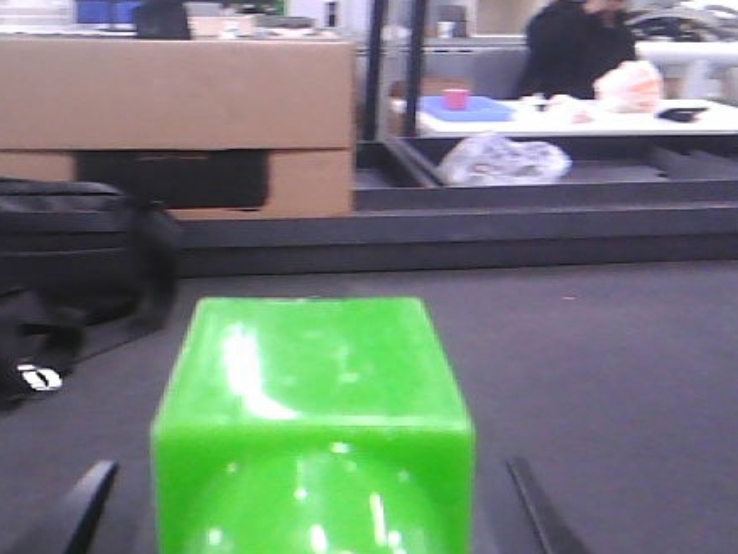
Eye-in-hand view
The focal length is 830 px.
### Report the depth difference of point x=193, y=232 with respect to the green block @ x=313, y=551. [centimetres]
90.5

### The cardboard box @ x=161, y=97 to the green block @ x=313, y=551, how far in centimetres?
93.4

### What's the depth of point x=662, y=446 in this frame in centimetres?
71.2

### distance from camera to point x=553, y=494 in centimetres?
63.8

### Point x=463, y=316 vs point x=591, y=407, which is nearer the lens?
point x=591, y=407

